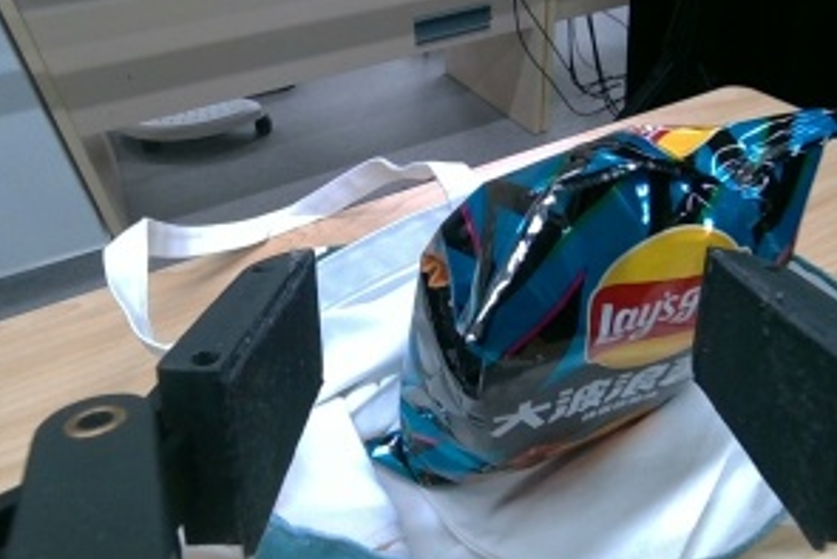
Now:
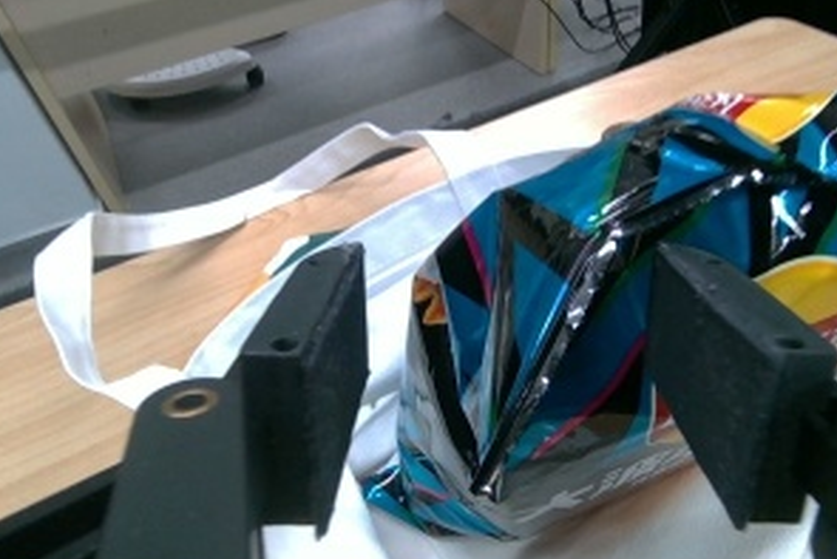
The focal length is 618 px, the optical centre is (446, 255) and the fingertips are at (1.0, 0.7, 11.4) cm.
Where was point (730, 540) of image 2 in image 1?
[662, 473]
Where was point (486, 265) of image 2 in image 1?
[476, 230]
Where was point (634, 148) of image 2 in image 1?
[578, 153]
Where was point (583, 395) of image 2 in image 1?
[535, 311]
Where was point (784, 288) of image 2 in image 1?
[677, 245]
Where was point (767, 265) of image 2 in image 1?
[663, 226]
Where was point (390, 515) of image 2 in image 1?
[390, 470]
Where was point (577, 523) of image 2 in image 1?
[548, 472]
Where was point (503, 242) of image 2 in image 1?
[488, 212]
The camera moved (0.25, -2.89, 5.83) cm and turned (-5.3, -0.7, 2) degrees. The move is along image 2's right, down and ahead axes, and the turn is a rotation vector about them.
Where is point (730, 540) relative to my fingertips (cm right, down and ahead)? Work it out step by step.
Match in image 1: (662, 473)
Lens distortion: small
Corrected for the turn = (662, 473) rotated by (5.3, 0.7, -2) degrees = (671, 404)
Parallax in y = 404 - 540 = -136 px
Pixels from centre = 404 - 255 = 149 px
Depth = (focal length * move down - pixels from centre * move ahead) / parallax = (618 * (-2.89) - 149 * 5.83) / (-136) = (-1786.02 - 868.67) / (-136) = -2654.69 / (-136) = 19.5 cm
Right of the camera = (x - centre x) * depth / focal length = (730 - 446) * 19.5 / 618 = 9.0 cm
Down from the camera = (y - centre y) * depth / focal length = (540 - 255) * 19.5 / 618 = 9.0 cm
From the fingertips = (right, down, depth) - fingertips = (9.0, 9.0, 19.5) - (1.0, 0.7, 11.4) = (8.0, 8.3, 8.1) cm
Would closing now pinch that exact spot? no
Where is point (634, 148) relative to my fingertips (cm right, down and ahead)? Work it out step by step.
Match in image 1: (578, 153)
Lens distortion: small
Corrected for the turn = (578, 153) rotated by (5.3, 0.7, -2) degrees = (584, 88)
Parallax in y = 88 - 148 = -60 px
Pixels from centre = 88 - 255 = -167 px
Depth = (focal length * move down - pixels from centre * move ahead) / parallax = (618 * (-2.89) - (-167) * 5.83) / (-60) = (-1786.02 - (-973.61)) / (-60) = -812.41 / (-60) = 13.5 cm
Right of the camera = (x - centre x) * depth / focal length = (634 - 446) * 13.5 / 618 = 4.1 cm
Down from the camera = (y - centre y) * depth / focal length = (148 - 255) * 13.5 / 618 = -2.3 cm
From the fingertips = (right, down, depth) - fingertips = (4.1, -2.3, 13.5) - (1.0, 0.7, 11.4) = (3.1, -3.0, 2.1) cm
Would closing now pinch that exact spot? no
